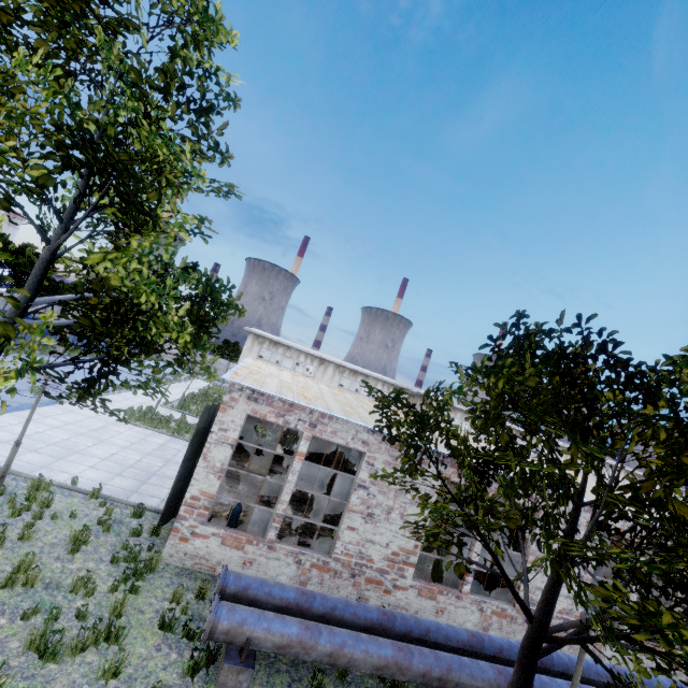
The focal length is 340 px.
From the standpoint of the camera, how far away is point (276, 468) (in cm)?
2058

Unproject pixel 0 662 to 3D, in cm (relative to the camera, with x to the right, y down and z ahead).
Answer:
(-541, 502, 541)

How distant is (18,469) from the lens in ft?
36.0

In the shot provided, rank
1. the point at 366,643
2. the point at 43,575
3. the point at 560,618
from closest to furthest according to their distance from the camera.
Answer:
the point at 366,643, the point at 43,575, the point at 560,618

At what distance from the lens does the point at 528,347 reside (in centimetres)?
639

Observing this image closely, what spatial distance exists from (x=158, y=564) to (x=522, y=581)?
823 centimetres

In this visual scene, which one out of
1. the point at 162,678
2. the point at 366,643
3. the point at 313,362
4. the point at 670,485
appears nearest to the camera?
the point at 670,485

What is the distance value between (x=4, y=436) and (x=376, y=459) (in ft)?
45.2

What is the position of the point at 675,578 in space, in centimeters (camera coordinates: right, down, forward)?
(418, 296, 434)

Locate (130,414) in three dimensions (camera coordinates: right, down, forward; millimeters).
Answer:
(-12145, 4007, 19578)

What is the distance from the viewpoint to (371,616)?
307 inches

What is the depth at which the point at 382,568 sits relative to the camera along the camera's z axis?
1016cm

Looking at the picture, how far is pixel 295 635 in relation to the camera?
21.2 ft

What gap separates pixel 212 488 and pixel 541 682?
8.81 metres

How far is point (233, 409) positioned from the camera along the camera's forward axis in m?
9.62

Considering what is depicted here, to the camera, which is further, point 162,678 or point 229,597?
point 229,597

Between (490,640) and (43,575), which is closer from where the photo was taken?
(43,575)

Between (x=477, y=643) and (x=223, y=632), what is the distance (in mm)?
6092

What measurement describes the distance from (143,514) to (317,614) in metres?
6.45

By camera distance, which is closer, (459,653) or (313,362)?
(459,653)

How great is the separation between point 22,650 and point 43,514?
4.17m

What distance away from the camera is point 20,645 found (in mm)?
5770

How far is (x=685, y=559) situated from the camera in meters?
3.62
